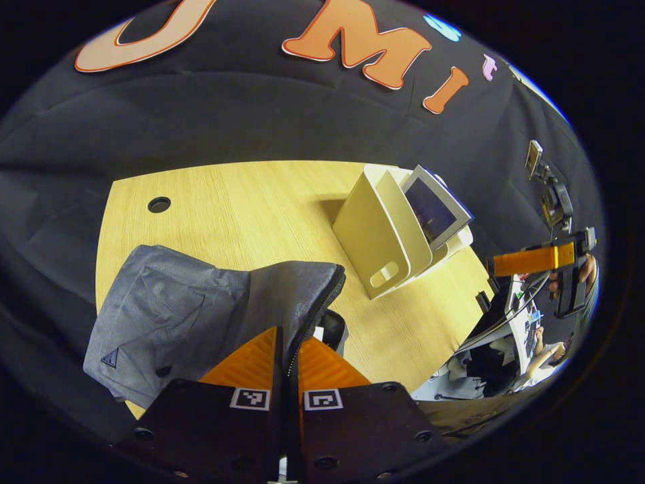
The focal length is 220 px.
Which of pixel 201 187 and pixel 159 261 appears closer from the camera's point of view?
pixel 159 261

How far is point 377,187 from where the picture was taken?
47.6 centimetres

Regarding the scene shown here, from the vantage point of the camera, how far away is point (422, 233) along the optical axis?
15.86 inches

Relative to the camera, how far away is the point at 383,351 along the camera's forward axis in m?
0.382

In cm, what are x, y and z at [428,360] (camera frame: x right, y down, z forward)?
(28.0, 31.8, 40.4)

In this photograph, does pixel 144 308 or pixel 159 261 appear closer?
pixel 144 308

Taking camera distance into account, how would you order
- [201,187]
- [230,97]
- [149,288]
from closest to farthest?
[149,288] → [230,97] → [201,187]

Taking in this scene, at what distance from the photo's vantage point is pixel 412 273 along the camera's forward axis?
1.413ft

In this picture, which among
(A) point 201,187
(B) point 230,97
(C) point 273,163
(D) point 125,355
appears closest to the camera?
(D) point 125,355

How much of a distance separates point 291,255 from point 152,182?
428 mm

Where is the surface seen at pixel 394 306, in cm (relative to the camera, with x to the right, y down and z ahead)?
(17.4, 16.7, 46.3)

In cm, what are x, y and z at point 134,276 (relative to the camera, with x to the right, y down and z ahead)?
(-29.4, 6.3, 23.9)

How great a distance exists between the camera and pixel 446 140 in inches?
32.78

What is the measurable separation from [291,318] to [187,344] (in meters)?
0.238

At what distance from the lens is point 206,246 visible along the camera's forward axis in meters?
0.374

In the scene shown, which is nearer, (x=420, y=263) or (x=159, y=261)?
(x=159, y=261)

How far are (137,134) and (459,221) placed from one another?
2.354 ft

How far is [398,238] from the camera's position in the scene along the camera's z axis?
36.5 centimetres

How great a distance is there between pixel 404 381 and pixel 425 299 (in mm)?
251

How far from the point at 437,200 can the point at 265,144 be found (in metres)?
0.474

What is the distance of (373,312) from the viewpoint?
0.431 m

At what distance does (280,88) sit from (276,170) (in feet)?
0.954

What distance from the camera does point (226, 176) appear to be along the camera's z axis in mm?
516
